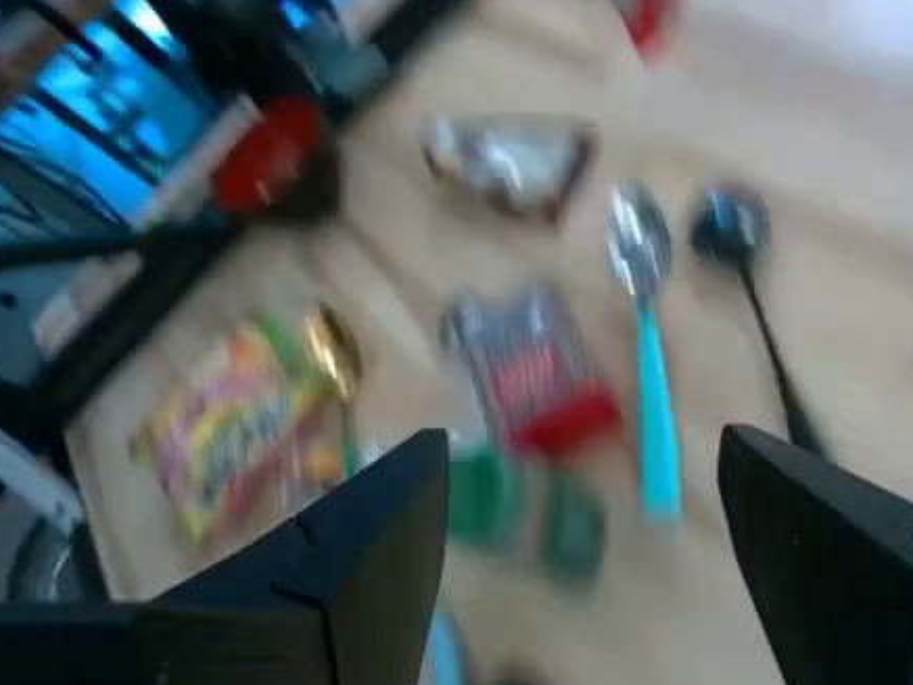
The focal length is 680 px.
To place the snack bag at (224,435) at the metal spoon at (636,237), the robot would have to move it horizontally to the right in the image.
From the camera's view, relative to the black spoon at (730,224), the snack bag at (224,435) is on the left.
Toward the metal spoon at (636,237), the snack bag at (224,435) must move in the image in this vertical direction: up.
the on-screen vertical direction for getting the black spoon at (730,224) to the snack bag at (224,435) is down
